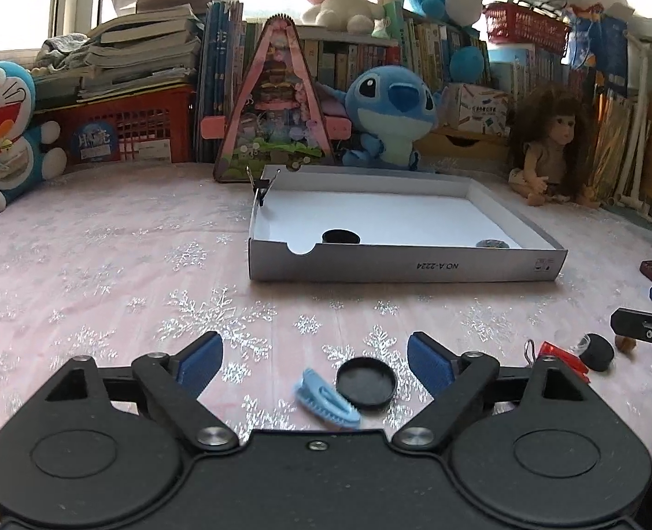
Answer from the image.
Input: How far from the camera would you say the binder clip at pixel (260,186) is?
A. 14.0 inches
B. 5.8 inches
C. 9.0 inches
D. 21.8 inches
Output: A.
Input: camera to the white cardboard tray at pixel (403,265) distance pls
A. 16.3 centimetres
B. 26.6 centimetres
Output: B.
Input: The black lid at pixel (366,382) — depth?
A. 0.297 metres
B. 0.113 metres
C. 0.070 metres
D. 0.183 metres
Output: D.
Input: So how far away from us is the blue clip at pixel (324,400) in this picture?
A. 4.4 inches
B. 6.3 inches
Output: B.
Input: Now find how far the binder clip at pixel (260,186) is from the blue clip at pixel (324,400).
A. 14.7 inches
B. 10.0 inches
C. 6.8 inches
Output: B.
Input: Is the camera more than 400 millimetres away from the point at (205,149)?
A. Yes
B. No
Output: A.
